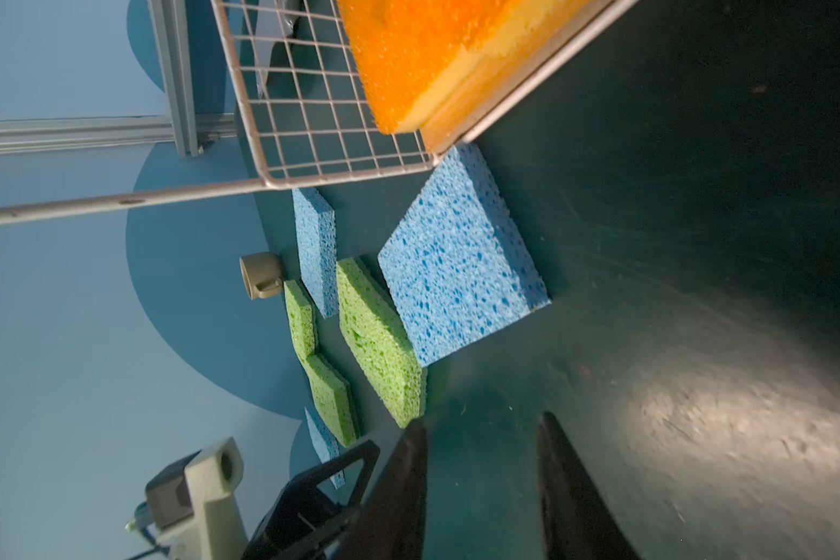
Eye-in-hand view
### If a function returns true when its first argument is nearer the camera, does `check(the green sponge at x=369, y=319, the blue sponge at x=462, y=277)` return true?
No.

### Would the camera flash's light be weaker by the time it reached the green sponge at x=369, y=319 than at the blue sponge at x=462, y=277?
Yes.

